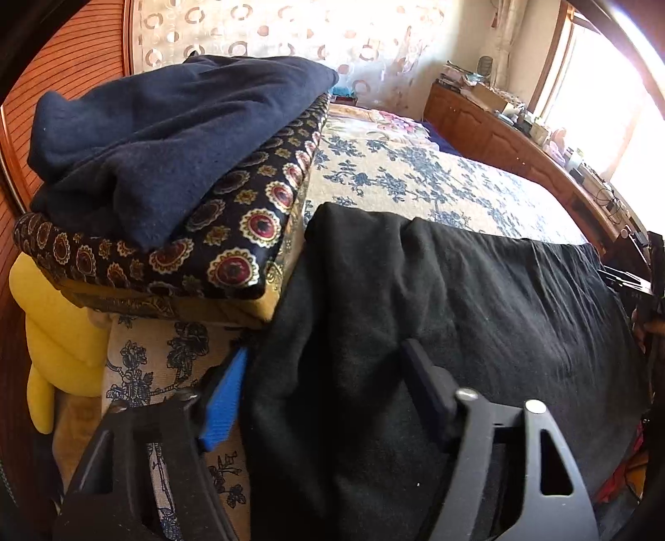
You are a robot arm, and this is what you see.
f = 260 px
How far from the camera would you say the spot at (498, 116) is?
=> Approx. 1.095 metres
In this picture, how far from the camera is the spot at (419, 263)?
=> Approx. 0.137 metres
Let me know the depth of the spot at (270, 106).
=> Approx. 0.101 metres
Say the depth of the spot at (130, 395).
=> Approx. 0.092 metres
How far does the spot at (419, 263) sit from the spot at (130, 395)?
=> Approx. 0.172 metres
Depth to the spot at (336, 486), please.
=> Approx. 0.077 metres
